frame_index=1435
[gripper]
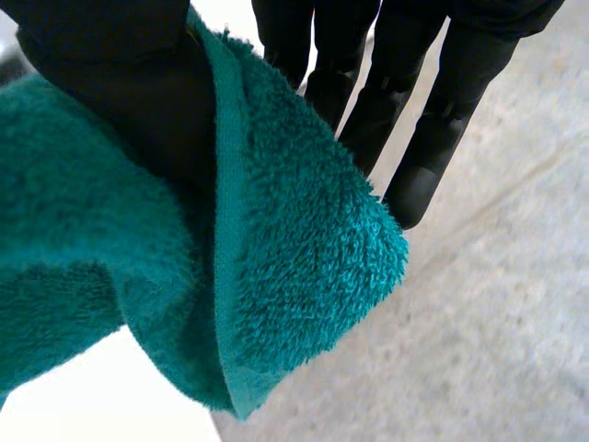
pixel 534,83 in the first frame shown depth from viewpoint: 0.81 m
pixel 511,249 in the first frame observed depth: 0.68 m
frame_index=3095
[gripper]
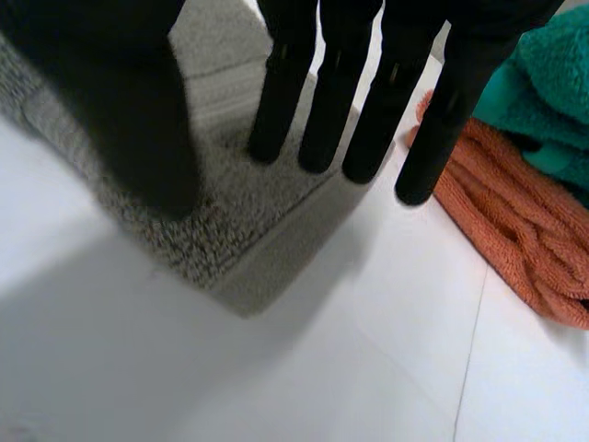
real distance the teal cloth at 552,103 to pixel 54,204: 0.23 m
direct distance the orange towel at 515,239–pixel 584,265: 0.04 m
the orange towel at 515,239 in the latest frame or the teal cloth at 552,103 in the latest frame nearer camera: The teal cloth
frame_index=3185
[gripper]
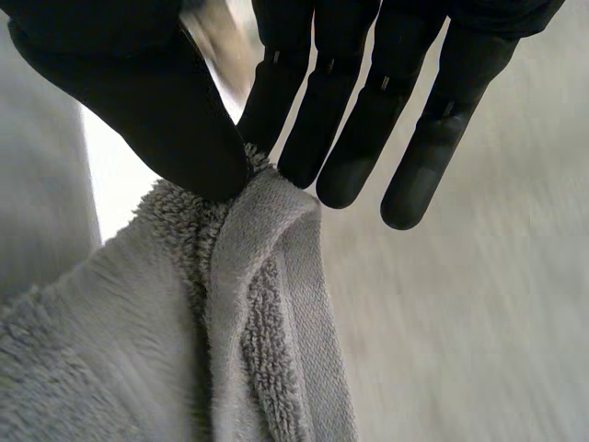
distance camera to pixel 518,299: 0.53 m
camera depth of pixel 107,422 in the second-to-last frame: 0.10 m
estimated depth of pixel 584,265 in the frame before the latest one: 0.22 m
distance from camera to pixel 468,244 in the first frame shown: 0.71 m
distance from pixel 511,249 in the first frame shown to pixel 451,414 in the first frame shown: 0.32 m
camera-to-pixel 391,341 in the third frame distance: 0.58 m
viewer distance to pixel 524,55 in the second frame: 0.20 m
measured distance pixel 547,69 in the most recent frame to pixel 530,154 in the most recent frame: 0.16 m
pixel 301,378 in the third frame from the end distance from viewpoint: 0.69 m
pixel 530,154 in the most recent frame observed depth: 0.58 m
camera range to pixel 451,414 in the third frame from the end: 0.60 m
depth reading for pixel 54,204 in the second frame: 0.13 m
